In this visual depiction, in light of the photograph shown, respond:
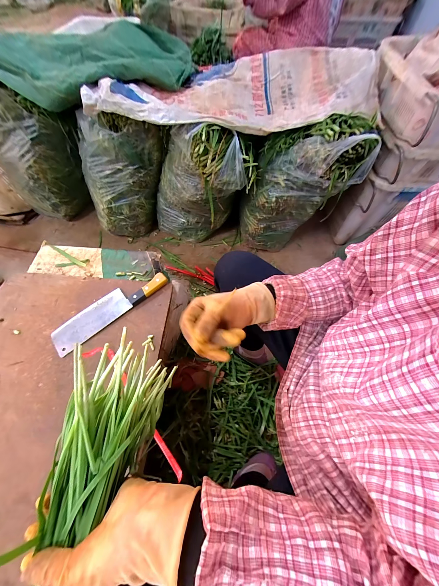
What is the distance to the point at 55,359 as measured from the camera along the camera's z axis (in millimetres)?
421

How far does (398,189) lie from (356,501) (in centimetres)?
86.1

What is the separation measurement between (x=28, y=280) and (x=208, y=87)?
2.619 ft

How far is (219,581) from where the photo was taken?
0.556 ft

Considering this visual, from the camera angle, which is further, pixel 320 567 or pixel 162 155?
pixel 162 155

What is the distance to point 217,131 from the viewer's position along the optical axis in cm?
61.3

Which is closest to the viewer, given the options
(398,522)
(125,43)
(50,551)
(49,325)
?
(398,522)

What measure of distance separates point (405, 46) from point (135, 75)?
35.62 inches

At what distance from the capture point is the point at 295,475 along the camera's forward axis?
12.58 inches

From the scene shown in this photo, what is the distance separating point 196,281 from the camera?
931 mm

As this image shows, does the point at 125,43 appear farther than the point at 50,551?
Yes

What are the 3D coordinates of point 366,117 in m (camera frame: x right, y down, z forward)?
(0.430, -0.515, 0.593)

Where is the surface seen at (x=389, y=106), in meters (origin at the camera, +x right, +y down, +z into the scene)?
(0.549, -0.602, 0.654)

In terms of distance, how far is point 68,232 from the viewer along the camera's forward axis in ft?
3.40

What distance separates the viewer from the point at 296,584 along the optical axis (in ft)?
0.56

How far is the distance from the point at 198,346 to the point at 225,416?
0.47 meters

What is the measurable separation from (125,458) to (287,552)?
0.646ft

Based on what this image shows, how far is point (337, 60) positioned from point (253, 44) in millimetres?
930

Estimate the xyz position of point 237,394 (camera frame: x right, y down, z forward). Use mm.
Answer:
(57, 325, 646)

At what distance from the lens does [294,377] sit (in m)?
0.36

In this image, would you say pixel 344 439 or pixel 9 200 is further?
pixel 9 200

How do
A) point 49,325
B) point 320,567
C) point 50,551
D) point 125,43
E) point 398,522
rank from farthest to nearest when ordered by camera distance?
point 125,43
point 49,325
point 50,551
point 320,567
point 398,522

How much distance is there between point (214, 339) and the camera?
265 millimetres
